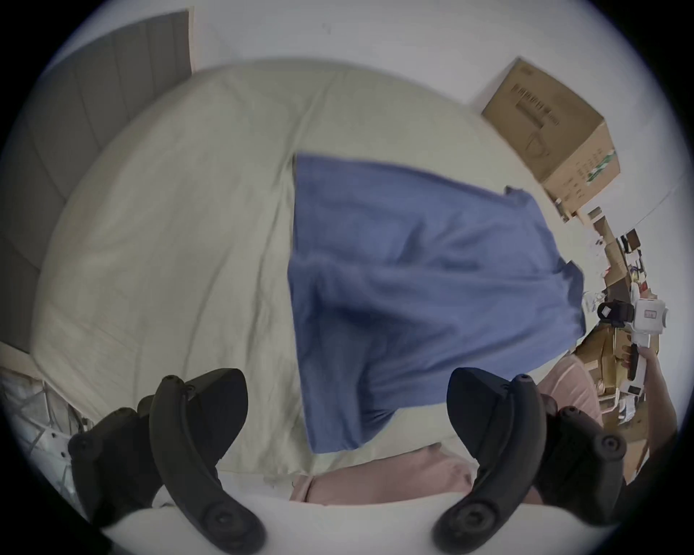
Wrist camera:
Question: What distance is pixel (437, 330) from the camera at in metres?
Answer: 0.209 m

Question: What distance is pixel (366, 315) from the camera at in metres?
Answer: 0.198 m

Question: What distance is pixel (357, 174) from the camera at in metres?
Answer: 0.253 m

Question: What distance is pixel (272, 387) from the camera at in metres?
Answer: 0.155 m

Question: What distance is pixel (487, 329) from the camera at in metres?
Answer: 0.227 m

Question: What distance is pixel (296, 425) from the camera at in metres?
Answer: 0.154 m

